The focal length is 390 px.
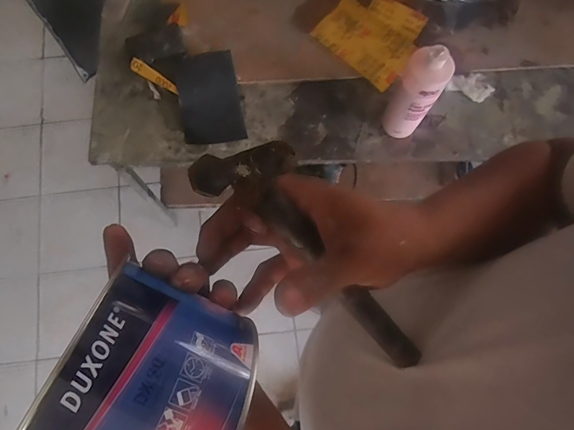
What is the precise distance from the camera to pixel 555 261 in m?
0.247

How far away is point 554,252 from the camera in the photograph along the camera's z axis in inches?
10.01

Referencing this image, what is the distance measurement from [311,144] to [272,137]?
93mm

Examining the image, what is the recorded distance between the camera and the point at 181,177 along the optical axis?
1.397 m

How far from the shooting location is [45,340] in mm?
1430

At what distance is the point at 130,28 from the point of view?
3.271 ft

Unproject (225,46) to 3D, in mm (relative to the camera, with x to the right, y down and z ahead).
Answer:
(-168, -455, 1058)

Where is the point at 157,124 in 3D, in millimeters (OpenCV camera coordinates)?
(-310, -216, 930)

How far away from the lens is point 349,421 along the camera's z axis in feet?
1.047

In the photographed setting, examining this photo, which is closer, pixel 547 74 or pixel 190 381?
pixel 190 381

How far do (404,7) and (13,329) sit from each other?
167.6 centimetres

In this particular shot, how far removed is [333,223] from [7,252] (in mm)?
1637

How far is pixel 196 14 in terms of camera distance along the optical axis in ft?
3.463

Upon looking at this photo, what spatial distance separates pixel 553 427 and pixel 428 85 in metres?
0.644

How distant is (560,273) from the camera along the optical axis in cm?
23.5

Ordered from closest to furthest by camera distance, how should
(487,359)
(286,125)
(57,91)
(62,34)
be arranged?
(487,359) < (286,125) < (62,34) < (57,91)

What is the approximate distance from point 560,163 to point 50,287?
162.7 cm

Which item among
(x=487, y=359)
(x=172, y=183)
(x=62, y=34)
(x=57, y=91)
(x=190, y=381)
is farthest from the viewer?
(x=57, y=91)

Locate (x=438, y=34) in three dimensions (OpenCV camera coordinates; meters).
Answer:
(0.383, -0.458, 1.008)

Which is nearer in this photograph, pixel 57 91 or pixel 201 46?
pixel 201 46

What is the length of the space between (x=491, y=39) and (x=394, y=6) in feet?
0.837

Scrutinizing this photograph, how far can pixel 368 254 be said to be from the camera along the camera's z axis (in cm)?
22.4

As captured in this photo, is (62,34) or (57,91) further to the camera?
(57,91)
